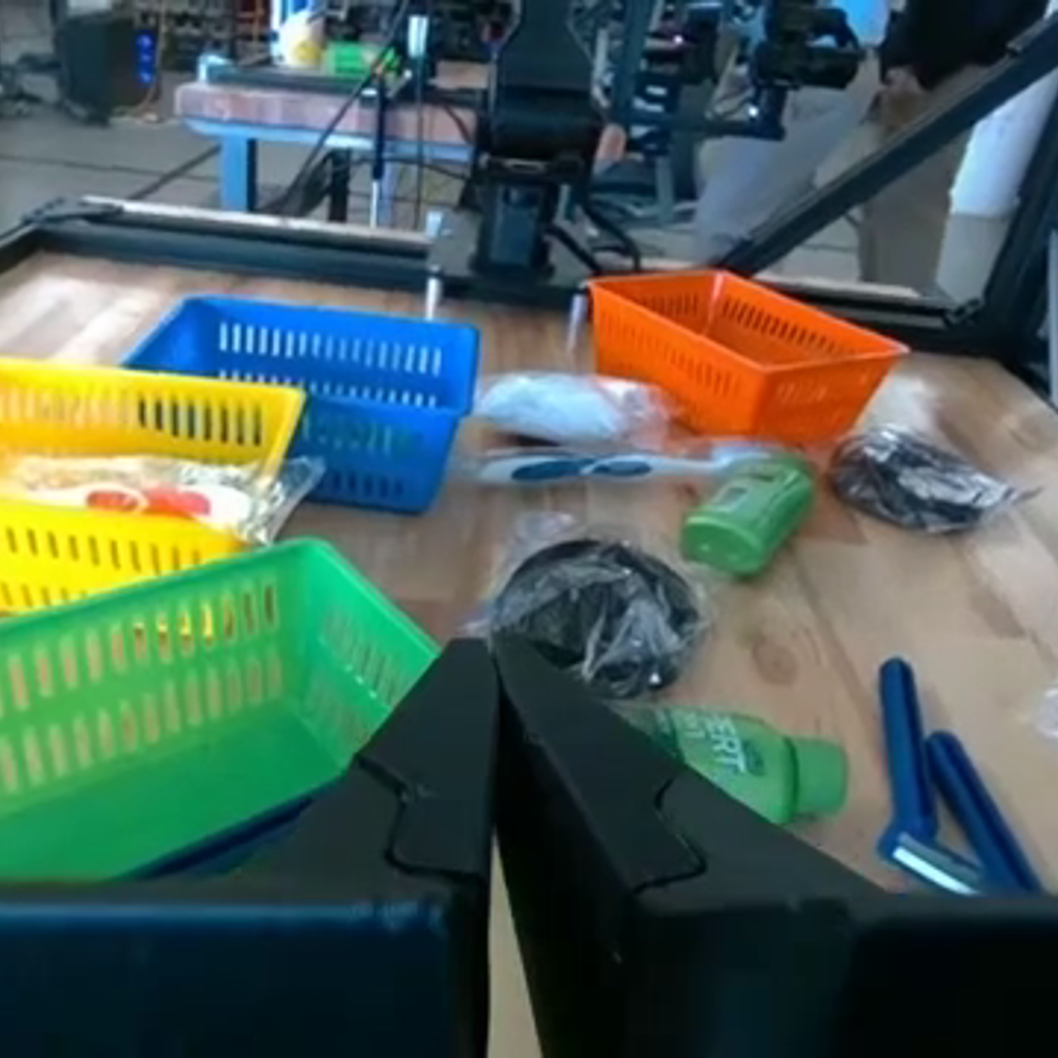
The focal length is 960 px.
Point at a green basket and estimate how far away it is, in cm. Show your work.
Position in the image: (51, 745)
Edges: (81, 604), (149, 860)
Span in pixels = √((149 − 81)² + (860 − 604)²) = 265 px
Actual span ≈ 7.5 cm
Depth = focal length × actual span / span in pixels = 960 × 7.5 / 265 = 27.2 cm
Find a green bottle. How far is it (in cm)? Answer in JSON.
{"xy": [783, 774], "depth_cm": 28.4}
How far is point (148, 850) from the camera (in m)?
0.268
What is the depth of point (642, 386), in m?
0.530
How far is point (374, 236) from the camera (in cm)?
80.2
